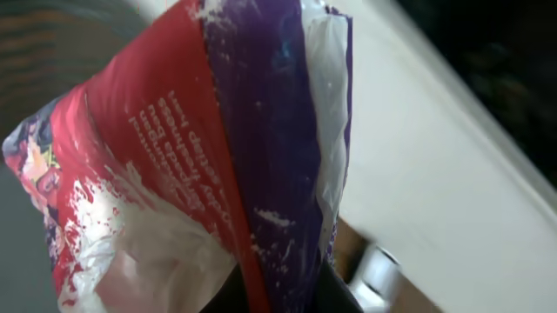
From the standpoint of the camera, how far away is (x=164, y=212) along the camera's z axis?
0.088 meters

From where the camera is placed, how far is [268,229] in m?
0.064

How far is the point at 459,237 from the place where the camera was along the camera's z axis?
0.591m

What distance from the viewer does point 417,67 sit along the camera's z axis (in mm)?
423

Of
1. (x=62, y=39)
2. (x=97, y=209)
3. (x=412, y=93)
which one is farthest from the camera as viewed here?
(x=412, y=93)

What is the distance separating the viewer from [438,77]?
425 millimetres

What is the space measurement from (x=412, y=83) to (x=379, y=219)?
34.5cm

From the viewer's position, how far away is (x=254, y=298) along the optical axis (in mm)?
64

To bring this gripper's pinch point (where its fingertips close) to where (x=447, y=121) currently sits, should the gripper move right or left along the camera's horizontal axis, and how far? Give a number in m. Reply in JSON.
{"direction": "right", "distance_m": 0.269}

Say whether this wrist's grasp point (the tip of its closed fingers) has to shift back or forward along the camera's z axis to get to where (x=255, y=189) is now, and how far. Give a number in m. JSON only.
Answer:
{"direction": "back", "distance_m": 0.032}

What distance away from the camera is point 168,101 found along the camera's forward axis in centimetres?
7.0

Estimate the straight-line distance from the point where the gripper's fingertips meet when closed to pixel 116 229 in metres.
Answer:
0.058

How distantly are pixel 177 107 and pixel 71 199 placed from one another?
82 millimetres

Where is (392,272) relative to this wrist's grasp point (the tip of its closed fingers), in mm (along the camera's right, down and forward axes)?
(245, 220, 519)

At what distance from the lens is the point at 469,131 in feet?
1.468

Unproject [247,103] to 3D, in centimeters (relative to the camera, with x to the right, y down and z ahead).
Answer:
(-0.7, -1.2, 6.3)

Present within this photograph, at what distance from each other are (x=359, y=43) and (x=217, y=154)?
0.427 meters

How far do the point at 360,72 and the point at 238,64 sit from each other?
0.437 metres

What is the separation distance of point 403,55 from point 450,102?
10.5 cm

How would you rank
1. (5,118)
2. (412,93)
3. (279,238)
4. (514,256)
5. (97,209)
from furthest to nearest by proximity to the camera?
(514,256)
(412,93)
(5,118)
(97,209)
(279,238)

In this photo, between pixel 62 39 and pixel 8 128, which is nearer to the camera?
pixel 62 39

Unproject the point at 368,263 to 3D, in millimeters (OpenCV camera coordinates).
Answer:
(186, 226, 595)

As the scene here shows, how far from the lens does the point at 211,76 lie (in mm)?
60

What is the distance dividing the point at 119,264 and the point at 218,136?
0.071 meters

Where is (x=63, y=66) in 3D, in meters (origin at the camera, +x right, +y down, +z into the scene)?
(-0.247, -0.103, 0.319)

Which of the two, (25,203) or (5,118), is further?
(25,203)
